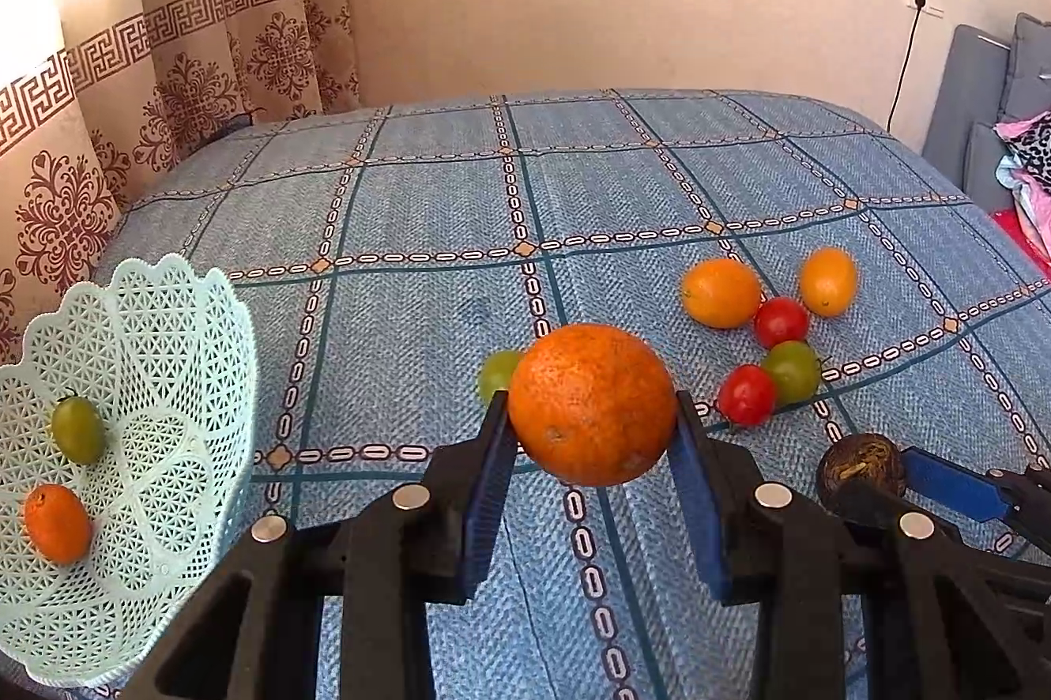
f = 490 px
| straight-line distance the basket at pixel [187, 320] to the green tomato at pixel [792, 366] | 30 cm. |
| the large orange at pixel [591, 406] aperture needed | 4 cm. |
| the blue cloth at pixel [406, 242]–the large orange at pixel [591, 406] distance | 23 cm. |
